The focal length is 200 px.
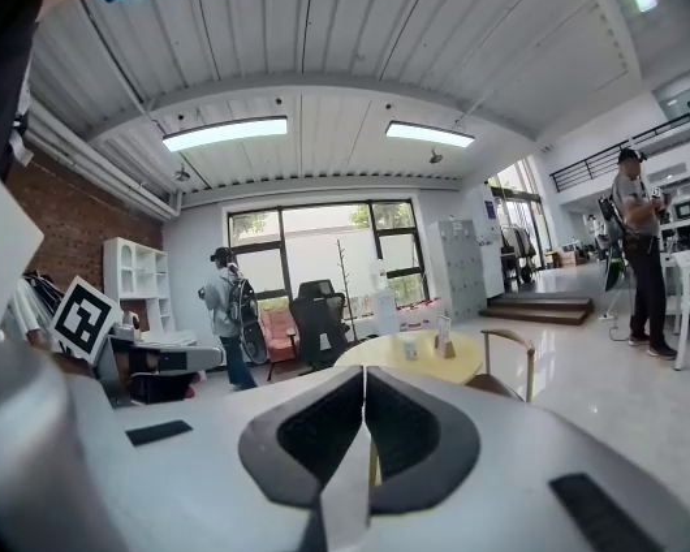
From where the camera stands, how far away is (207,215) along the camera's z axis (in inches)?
117.03

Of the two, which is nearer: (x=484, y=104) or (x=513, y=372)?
(x=513, y=372)

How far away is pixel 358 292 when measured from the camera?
3.648 m

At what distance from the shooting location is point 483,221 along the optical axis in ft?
12.893

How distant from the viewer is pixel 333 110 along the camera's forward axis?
1784mm

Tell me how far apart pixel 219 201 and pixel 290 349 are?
2723 mm

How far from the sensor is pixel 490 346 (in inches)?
77.02

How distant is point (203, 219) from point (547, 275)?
750.9cm

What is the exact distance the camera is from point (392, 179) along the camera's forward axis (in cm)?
348.5

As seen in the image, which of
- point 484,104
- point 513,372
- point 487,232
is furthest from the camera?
point 487,232

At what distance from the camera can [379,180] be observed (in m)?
3.437

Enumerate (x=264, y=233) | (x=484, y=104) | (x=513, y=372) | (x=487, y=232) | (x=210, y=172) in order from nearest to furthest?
(x=513, y=372) → (x=484, y=104) → (x=210, y=172) → (x=264, y=233) → (x=487, y=232)

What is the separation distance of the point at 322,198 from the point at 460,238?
2.666 m

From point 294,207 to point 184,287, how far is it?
2372 mm

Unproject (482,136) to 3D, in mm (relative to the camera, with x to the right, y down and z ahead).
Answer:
(2100, -2197, 2215)

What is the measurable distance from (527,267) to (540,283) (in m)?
0.599

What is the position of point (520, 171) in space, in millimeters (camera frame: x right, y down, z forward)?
(4963, -3020, 3925)

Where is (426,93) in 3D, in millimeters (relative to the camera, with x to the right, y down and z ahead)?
(812, -1933, 1485)

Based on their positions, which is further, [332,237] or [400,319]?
[332,237]

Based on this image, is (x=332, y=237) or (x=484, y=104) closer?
(x=484, y=104)

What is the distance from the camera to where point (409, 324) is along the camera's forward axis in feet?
9.873

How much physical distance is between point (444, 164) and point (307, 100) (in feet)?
9.106

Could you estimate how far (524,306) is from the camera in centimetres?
249.7
